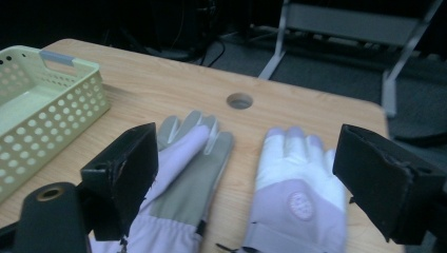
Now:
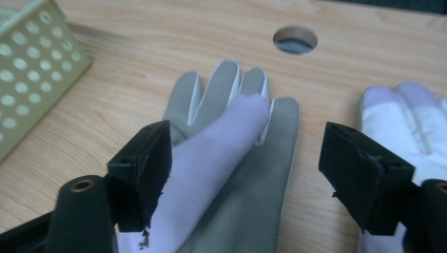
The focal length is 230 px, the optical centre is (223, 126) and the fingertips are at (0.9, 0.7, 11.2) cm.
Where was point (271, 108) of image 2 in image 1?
[216, 135]
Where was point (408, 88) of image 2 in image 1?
[292, 128]
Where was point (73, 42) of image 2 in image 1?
[103, 95]
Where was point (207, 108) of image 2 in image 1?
[180, 134]
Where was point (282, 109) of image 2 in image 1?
[223, 137]
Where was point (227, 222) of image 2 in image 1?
[181, 190]
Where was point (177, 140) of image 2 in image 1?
[160, 151]
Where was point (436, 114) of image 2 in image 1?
[298, 140]
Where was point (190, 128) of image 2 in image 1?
[168, 144]
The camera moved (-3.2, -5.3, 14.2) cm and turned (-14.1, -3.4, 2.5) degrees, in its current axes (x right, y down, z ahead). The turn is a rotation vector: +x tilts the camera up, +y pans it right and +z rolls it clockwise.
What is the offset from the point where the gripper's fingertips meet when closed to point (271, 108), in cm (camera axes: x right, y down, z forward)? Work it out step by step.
Same point in image 1: (216, 135)
Lens distortion: small
With the camera's turn undone = (216, 135) rotated by (14.1, 3.4, -2.5) degrees = (229, 78)
Shift in x = 229 - 271 = -42 px
Pixels from centre = 229 - 223 = 6 px
Depth = (focal length × move right - pixels from centre × move ahead) / shift = (230 × (-3.2) - 6 × 14.2) / (-42) = (-736 - 85.2) / (-42) = -821.2 / (-42) = 19.6 cm
Right of the camera = (x - centre x) × depth / focal length = (271 - 223) × 19.6 / 230 = 4.1 cm
Down from the camera = (y - centre y) × depth / focal length = (108 - 126) × 19.6 / 230 = -1.5 cm
Offset = (right, down, depth) - fingertips = (4.1, -1.5, 19.6) - (0.9, 0.7, 11.2) = (3.2, -2.2, 8.4) cm
Between the fingers? no
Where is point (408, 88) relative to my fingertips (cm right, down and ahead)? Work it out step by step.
Same point in image 1: (292, 128)
Lens distortion: small
With the camera's turn undone = (292, 128) rotated by (14.1, 3.4, -2.5) degrees = (308, 66)
Shift in x = 308 - 408 = -100 px
Pixels from centre = 308 - 223 = 85 px
Depth = (focal length × move right - pixels from centre × move ahead) / shift = (230 × (-3.2) - 85 × 14.2) / (-100) = (-736 - 1207) / (-100) = -1943 / (-100) = 19.4 cm
Right of the camera ≈ 15.8 cm
Down from the camera ≈ -3.3 cm
Offset = (right, down, depth) - fingertips = (15.8, -3.3, 19.4) - (0.9, 0.7, 11.2) = (14.9, -4.0, 8.2) cm
Between the fingers? no
